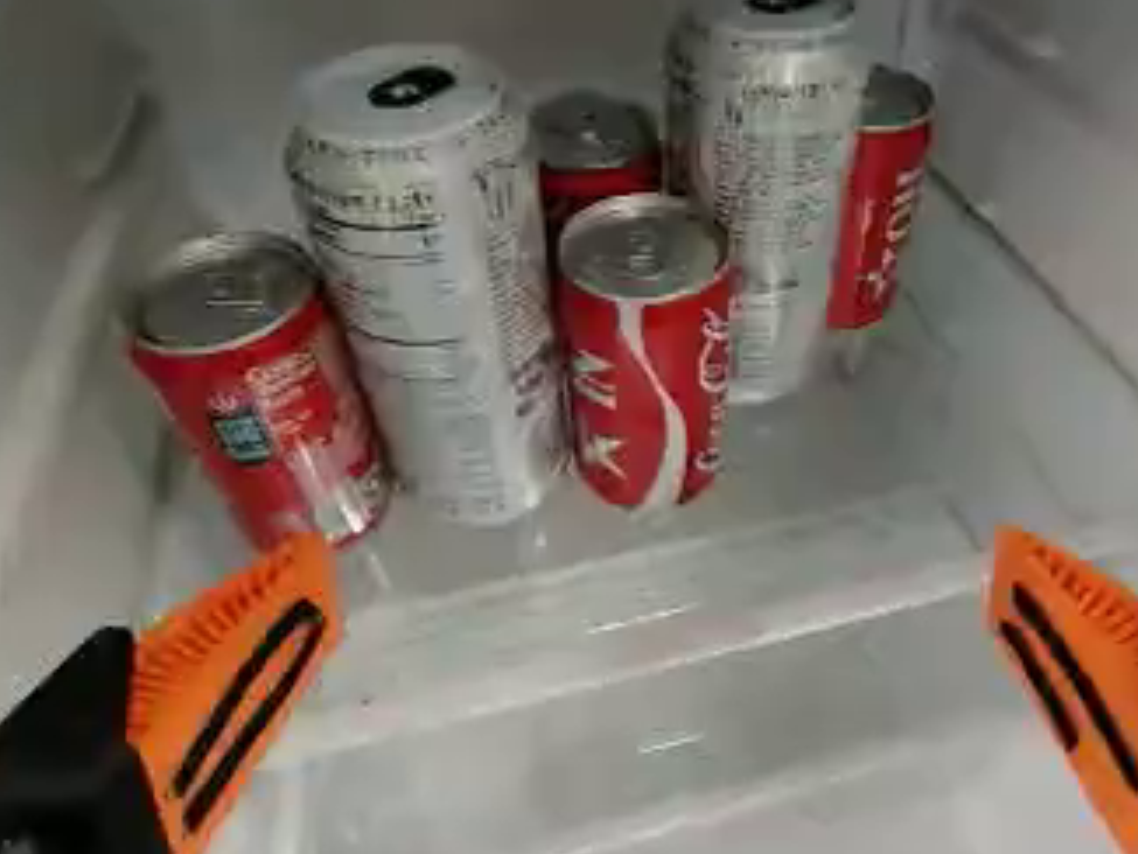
Coming at the slim red can near (898, 99) from the same side as the tall silver can near (407, 145): is that the left or right in the camera image?

Left.

A point further along the ray from the tall silver can near (407, 145) past the slim red can near (898, 99) lies on which side of the slim red can near (898, 99), right or left?

Right.

In a depth map coloured red for near and blue for far, would the tall silver can near (407, 145) be redder than the slim red can near (898, 99)?

Yes.

